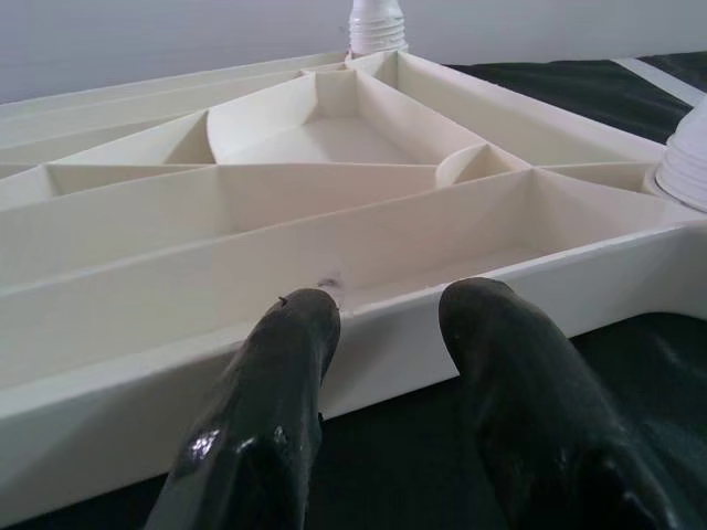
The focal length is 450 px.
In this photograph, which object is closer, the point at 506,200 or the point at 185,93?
the point at 506,200

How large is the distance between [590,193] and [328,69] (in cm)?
21.8

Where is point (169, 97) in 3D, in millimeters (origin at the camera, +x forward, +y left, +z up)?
(273, 113, 99)

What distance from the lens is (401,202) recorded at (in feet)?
0.493

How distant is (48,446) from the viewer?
0.093 metres

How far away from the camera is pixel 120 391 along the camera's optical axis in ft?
0.302

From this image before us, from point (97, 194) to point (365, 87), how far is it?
0.581 feet

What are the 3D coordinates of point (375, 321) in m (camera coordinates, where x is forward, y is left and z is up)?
(0.107, -0.005, -0.015)

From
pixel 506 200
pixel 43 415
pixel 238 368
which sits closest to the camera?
pixel 238 368

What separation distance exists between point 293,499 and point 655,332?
128mm

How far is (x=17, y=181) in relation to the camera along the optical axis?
188mm

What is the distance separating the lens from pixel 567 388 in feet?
0.200

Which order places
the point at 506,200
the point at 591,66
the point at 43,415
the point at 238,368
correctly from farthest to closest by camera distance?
the point at 591,66 > the point at 506,200 > the point at 43,415 > the point at 238,368

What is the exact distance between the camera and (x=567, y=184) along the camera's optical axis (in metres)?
0.152

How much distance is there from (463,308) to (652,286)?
0.083 meters

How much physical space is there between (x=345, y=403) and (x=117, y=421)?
5.2cm

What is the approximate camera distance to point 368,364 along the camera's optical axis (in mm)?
113

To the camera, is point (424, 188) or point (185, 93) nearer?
point (424, 188)

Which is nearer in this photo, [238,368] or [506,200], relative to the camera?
[238,368]

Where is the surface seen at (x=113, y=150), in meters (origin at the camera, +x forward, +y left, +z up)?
(0.205, 0.111, 0.050)

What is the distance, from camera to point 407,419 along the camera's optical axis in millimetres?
115

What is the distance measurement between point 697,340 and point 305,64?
0.276m

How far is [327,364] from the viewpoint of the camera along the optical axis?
0.284ft
